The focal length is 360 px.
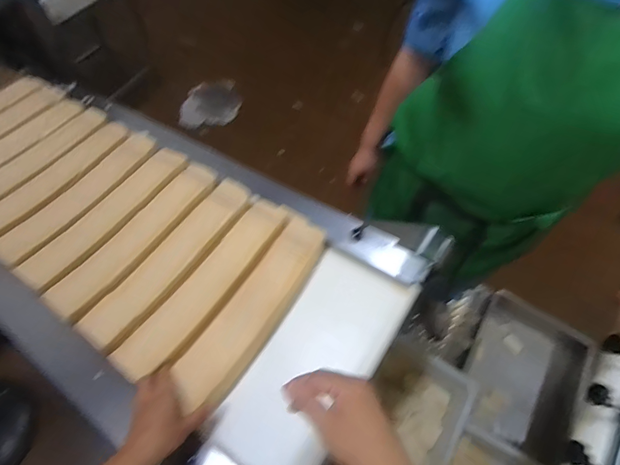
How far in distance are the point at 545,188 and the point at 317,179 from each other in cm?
160.9

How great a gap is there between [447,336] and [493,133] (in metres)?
1.139

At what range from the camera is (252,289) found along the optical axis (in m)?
0.643

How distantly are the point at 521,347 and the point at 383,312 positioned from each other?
1165 mm

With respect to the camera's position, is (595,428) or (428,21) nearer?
(595,428)

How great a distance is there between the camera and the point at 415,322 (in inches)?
59.43

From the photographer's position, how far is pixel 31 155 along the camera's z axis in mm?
854

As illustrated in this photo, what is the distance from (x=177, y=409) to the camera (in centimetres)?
51.1

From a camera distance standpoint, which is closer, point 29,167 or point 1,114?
point 29,167

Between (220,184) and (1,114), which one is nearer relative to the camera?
(220,184)

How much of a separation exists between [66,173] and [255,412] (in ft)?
2.142

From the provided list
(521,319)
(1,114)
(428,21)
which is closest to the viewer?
(428,21)

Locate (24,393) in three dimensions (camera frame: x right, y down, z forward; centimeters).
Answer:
(-114.8, 65.0, 146.9)

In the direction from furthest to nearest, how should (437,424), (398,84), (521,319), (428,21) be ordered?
(521,319)
(437,424)
(398,84)
(428,21)

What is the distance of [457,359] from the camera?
1461 millimetres

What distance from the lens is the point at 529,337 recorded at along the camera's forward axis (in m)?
1.522

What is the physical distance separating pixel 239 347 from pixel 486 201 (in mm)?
489

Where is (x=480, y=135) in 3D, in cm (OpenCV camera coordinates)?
(27.8, -15.9, 59.5)

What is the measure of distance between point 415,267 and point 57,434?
1.552 meters

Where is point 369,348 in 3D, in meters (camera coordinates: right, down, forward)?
(0.107, 0.207, 0.651)

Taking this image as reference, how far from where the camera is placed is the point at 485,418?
138.8cm

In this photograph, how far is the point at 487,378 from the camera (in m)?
1.472

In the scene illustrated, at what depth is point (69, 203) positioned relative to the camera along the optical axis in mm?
787
